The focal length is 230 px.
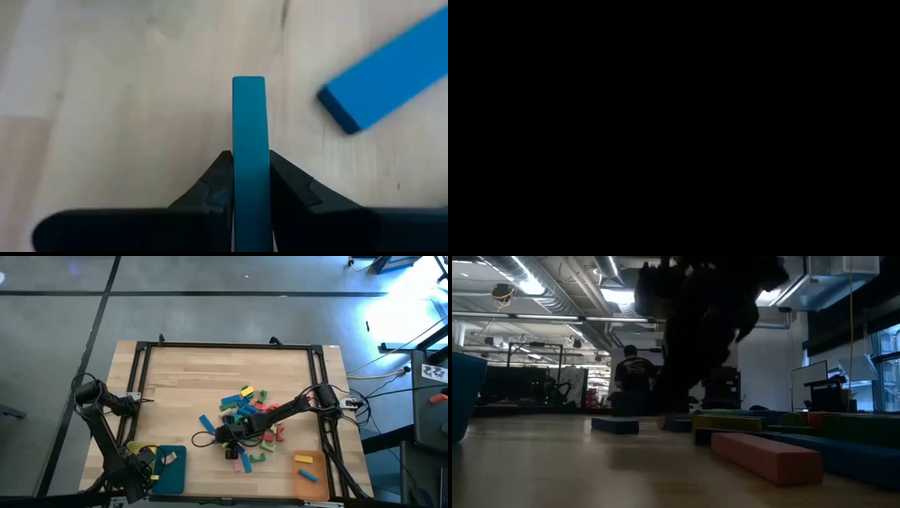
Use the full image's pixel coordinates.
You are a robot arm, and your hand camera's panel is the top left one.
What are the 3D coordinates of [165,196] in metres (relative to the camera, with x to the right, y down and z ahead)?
(-0.031, 0.038, 0.124)

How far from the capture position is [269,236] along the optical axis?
0.076m

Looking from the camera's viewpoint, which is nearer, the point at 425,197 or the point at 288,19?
the point at 425,197

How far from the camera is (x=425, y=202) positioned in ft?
0.371

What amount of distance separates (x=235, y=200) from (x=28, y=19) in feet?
0.637

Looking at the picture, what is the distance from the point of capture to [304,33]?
0.463 ft

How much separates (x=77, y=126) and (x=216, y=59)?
0.094 meters

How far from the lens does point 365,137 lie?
123 millimetres

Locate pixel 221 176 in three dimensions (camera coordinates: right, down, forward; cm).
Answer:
(-0.1, 1.7, 7.7)

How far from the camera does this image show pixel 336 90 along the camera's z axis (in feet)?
0.385

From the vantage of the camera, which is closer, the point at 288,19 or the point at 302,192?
the point at 302,192

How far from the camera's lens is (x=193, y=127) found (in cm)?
13.2

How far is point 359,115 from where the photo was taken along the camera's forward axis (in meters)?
0.113

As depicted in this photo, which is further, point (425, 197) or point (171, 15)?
point (171, 15)

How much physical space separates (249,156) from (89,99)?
11.3 cm

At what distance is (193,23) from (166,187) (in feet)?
0.343

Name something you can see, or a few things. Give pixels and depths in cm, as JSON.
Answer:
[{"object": "thin blue bar", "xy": [250, 154], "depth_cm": 8.4}]

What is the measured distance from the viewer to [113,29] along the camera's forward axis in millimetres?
153
